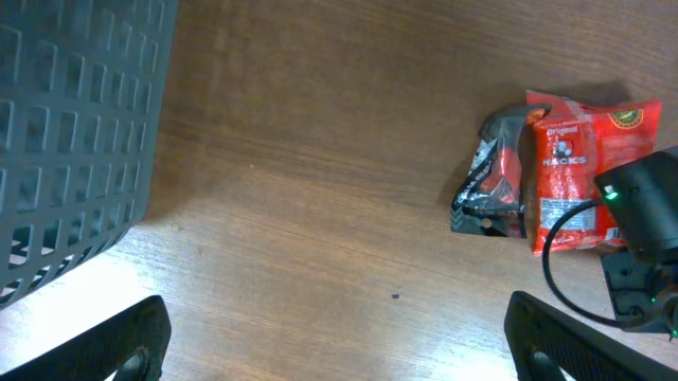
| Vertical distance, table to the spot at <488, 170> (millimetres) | 25 |
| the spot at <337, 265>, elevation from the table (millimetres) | 0 |
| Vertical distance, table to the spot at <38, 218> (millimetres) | 157 |
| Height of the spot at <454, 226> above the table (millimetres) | 16 |
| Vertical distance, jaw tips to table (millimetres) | 269 |
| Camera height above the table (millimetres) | 361 |
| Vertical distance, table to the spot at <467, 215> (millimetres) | 17 |
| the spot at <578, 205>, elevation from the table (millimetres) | 36 |
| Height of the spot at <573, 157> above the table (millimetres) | 35 |
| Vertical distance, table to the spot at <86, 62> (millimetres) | 134 |
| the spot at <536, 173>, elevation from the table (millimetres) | 19 |
